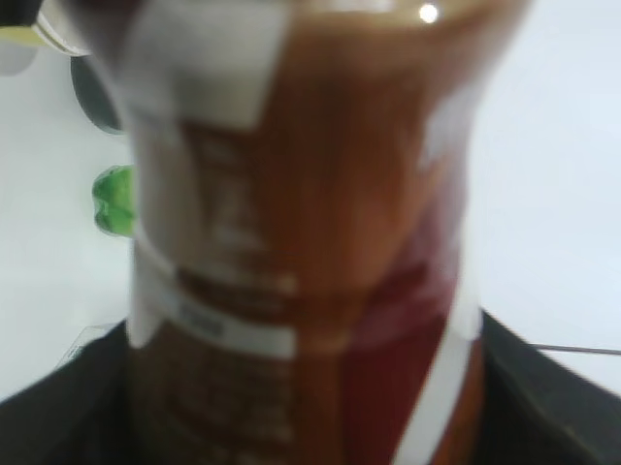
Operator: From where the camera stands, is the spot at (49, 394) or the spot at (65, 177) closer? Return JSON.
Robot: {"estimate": "spot at (49, 394)"}
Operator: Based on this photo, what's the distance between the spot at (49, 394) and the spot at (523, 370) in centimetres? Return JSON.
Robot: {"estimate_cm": 7.4}
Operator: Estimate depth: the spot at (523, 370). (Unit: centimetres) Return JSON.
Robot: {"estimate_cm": 7.7}
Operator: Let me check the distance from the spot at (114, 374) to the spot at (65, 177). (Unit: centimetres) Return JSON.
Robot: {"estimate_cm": 28.6}
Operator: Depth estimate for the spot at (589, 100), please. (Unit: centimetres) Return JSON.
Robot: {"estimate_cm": 34.8}
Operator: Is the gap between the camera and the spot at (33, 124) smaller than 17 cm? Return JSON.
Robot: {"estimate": false}
